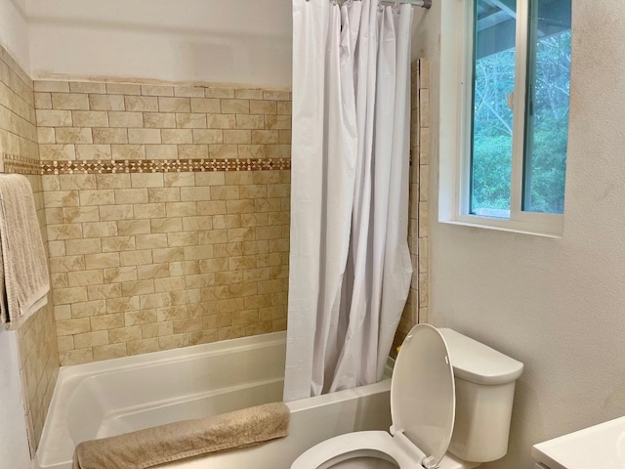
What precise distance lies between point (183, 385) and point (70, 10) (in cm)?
218

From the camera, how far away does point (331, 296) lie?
1.93 metres

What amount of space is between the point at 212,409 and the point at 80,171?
1575mm

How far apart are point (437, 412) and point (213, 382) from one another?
157cm

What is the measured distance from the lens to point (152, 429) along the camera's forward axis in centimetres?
166

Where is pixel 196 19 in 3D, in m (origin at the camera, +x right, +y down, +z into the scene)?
(-0.67, -1.25, 2.47)

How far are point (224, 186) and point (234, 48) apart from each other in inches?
32.8

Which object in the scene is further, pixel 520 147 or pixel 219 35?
pixel 219 35

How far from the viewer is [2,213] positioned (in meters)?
1.19

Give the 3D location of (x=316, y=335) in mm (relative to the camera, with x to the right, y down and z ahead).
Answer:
(21, 478, 2018)

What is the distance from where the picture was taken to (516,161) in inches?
66.5

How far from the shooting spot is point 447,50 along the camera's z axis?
6.40 ft

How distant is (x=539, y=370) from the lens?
156cm

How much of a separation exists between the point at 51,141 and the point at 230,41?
116 centimetres

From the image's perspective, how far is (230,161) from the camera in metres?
2.61

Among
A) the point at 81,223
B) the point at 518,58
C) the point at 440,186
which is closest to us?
the point at 518,58

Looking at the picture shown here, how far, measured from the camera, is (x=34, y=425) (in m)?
1.66

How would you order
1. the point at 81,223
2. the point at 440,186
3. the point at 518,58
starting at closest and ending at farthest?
the point at 518,58, the point at 440,186, the point at 81,223

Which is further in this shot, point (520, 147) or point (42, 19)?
point (42, 19)

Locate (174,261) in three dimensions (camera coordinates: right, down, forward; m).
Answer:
(-0.83, 0.16, 2.56)

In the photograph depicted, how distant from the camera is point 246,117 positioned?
262 cm

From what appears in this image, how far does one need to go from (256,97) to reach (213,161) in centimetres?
48
